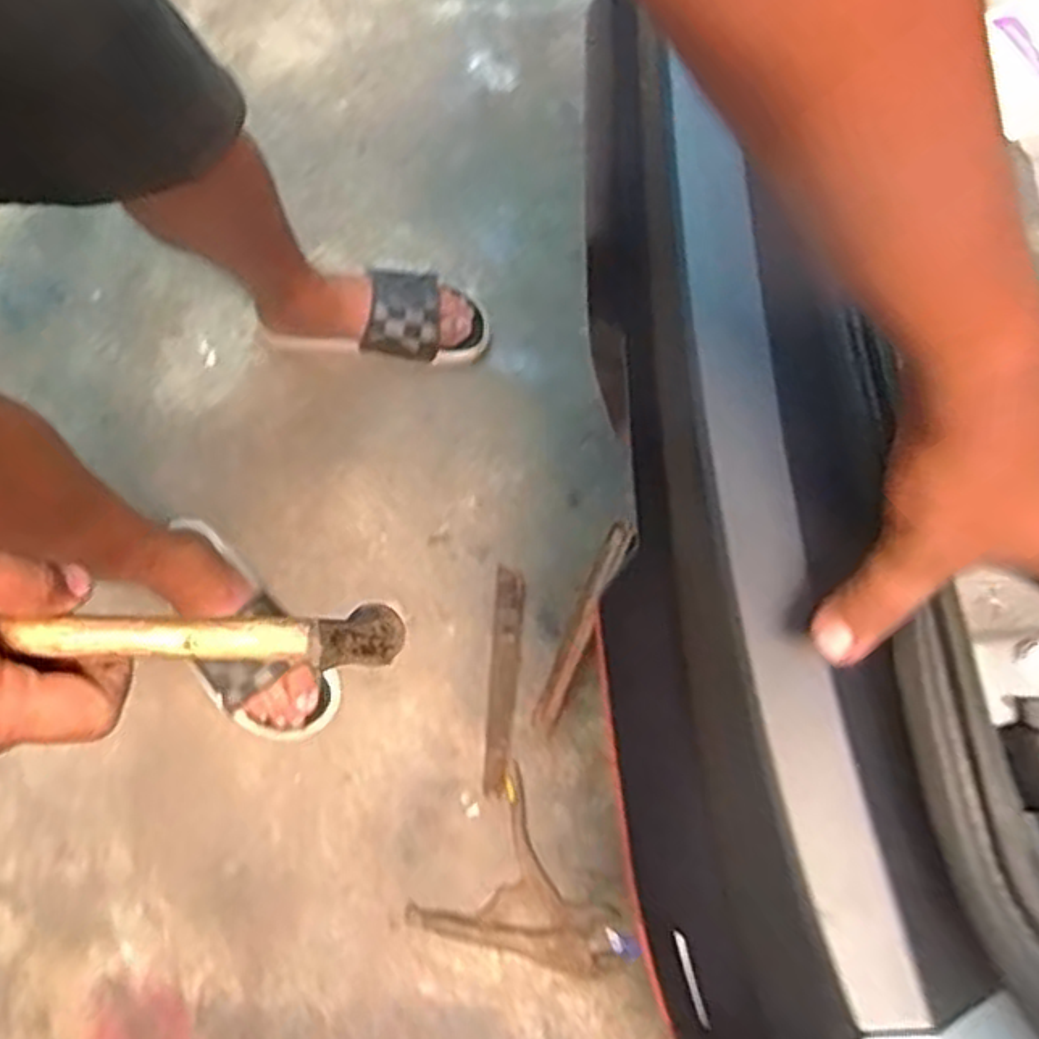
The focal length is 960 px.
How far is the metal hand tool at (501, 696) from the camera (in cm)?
103.9
